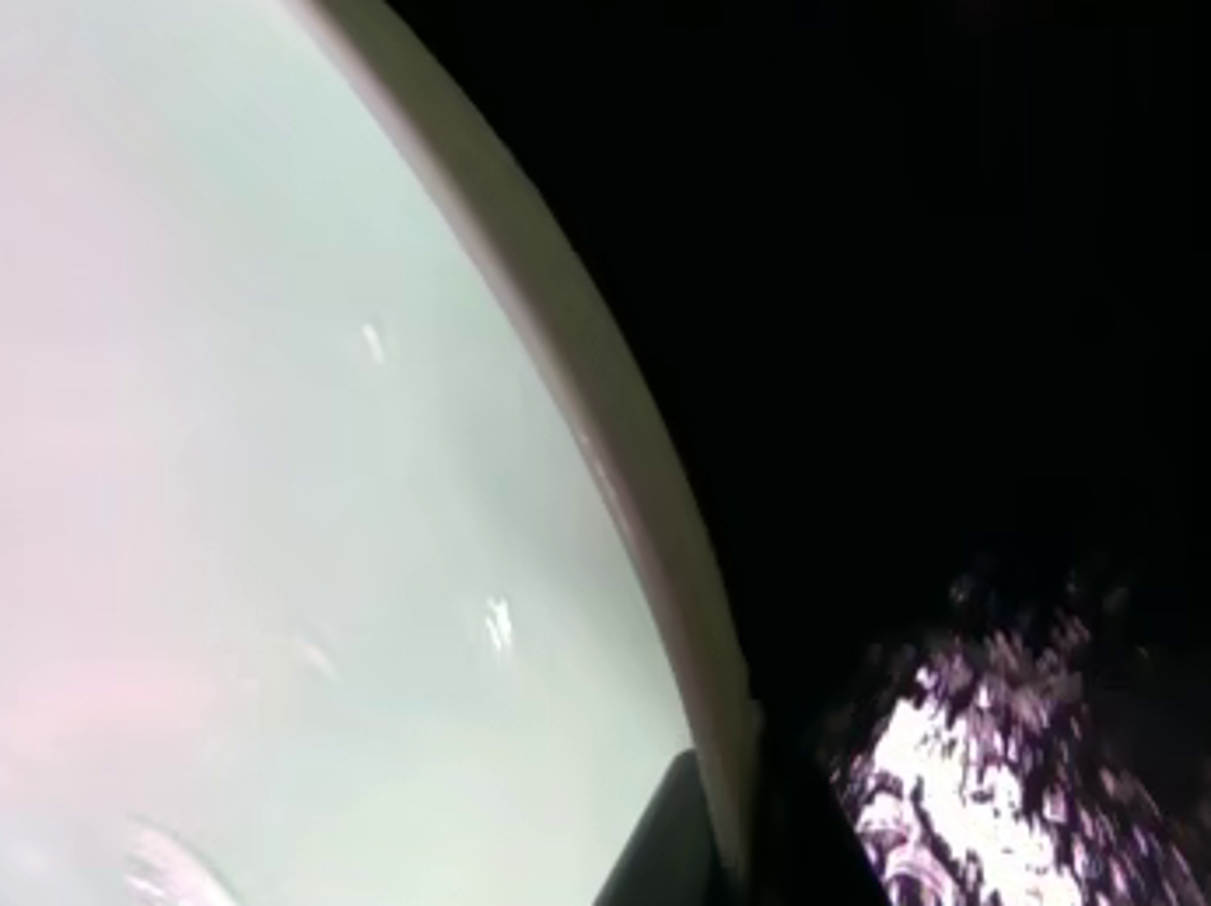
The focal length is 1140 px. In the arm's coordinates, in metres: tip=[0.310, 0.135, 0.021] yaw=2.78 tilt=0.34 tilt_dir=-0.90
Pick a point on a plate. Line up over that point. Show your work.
Plate: pixel (75, 435)
Where the gripper would land: (813, 676)
Error right in the picture ≈ -0.088 m
Error up in the picture ≈ 0.022 m
Picture right, in the arm's axes = (cos(yaw), sin(yaw)) = (cos(2.78), sin(2.78)) = (-0.935, 0.354)
Picture up, in the arm's axes = (-sin(yaw), cos(yaw)) = (-0.354, -0.935)
Move = error right · picture right + error up · picture up = -0.088 · (-0.935, 0.354) + 0.022 · (-0.354, -0.935) = (0.074, -0.052) m
New position = tip + move = (0.310, 0.135) + (0.074, -0.052) = (0.384, 0.083) m
Distance to move = √(0.074² + (-0.052)²) = 0.090 m
Lined up already (within 0.02 m)? 0.090 ≥ 0.02, so no
